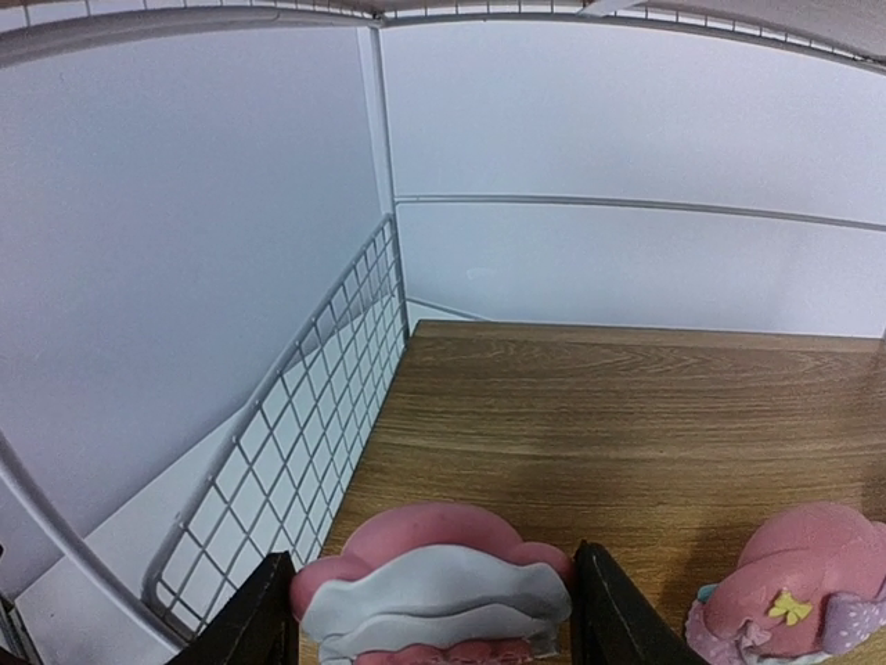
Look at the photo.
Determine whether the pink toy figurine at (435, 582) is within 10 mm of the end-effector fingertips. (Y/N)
N
